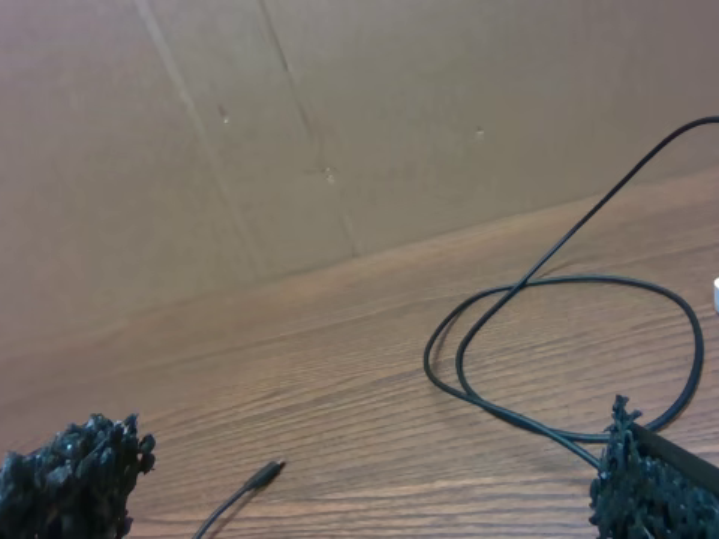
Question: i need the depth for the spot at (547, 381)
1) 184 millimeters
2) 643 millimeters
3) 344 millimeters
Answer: 3)

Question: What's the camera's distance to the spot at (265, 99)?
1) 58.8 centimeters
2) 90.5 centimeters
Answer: 1)

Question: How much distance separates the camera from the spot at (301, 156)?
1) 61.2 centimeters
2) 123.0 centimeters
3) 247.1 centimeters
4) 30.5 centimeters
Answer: 1)

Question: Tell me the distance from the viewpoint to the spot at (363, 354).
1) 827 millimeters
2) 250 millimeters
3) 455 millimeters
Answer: 3)

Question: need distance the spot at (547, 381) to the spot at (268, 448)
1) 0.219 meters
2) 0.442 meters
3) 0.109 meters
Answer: 1)

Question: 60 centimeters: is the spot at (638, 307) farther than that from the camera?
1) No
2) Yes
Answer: 1)

